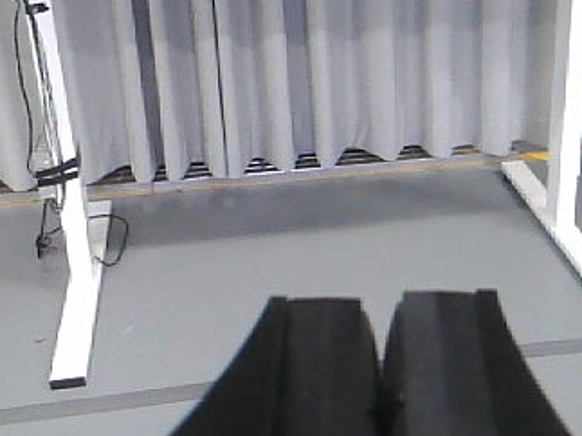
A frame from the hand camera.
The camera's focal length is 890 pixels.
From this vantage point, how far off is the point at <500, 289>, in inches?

Estimated at 71.5 inches.

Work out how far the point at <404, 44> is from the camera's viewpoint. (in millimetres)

Roughly 2225 millimetres.

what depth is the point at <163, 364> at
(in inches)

That's 65.8 inches.

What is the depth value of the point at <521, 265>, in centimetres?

Approximately 189.7 centimetres.

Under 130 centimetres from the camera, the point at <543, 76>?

nope

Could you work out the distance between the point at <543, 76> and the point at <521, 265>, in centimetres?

It's about 63.9 centimetres.

